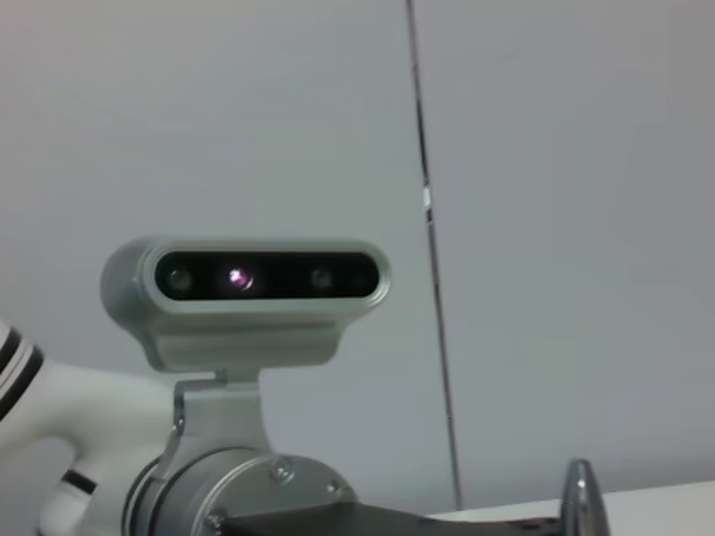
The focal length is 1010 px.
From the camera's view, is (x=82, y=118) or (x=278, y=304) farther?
(x=82, y=118)

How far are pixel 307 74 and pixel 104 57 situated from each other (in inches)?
5.44

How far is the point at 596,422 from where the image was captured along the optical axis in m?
0.760

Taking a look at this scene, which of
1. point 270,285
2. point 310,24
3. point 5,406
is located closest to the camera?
point 270,285

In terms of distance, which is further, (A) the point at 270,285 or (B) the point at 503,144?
(B) the point at 503,144

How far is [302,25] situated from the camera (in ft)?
2.325

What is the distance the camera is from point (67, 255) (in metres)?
0.724

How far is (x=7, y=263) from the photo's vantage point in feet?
2.374

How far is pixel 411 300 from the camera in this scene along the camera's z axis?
739 mm

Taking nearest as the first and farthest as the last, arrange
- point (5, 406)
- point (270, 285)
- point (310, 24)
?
point (270, 285) < point (5, 406) < point (310, 24)

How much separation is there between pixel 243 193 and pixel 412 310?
14.9cm

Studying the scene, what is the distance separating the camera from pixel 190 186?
2.367ft

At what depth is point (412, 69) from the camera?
71.5 centimetres

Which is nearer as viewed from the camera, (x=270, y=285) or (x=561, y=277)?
(x=270, y=285)

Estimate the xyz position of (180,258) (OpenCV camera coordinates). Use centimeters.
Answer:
(-5.6, -0.3, 32.1)

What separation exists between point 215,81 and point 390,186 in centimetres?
14.2

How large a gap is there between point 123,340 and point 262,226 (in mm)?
129

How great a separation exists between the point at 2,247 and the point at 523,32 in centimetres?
39.3

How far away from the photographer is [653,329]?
2.455ft

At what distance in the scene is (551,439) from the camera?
76.2 centimetres

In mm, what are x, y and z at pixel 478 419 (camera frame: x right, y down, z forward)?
(91, 114, 757)

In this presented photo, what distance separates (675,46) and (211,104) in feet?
1.068

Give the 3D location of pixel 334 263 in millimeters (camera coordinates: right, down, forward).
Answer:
(-8, -1, 341)
